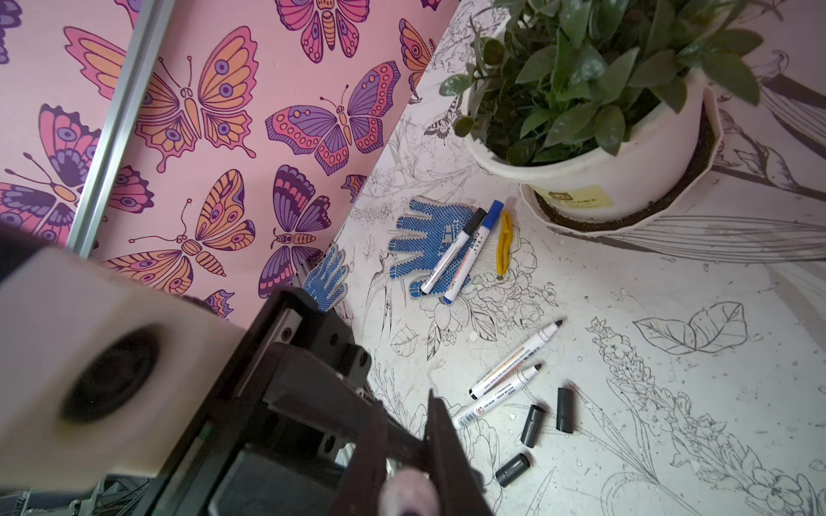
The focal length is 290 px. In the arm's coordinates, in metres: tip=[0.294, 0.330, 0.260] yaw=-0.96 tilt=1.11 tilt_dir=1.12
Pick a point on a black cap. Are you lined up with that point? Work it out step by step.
Black cap: pixel (473, 221)
Where the gripper would land if lowered vertically: (598, 402)
Error right in the image ≈ -0.084 m
Error up in the image ≈ 0.194 m
Image right, in the arm's axes = (cos(yaw), sin(yaw)) = (cos(-0.96), sin(-0.96)) = (0.574, -0.819)
Image up, in the arm's axes = (-sin(yaw), cos(yaw)) = (0.819, 0.574)
Move = error right × image right + error up × image up = -0.084 × (0.574, -0.819) + 0.194 × (0.819, 0.574) = (0.111, 0.180) m
Goal = tip + move = (0.294, 0.330) + (0.111, 0.180) = (0.405, 0.510) m
Distance to move = √(0.111² + 0.180²) = 0.211 m
Lined up (within 0.02 m)? 0.211 ≥ 0.02, so no
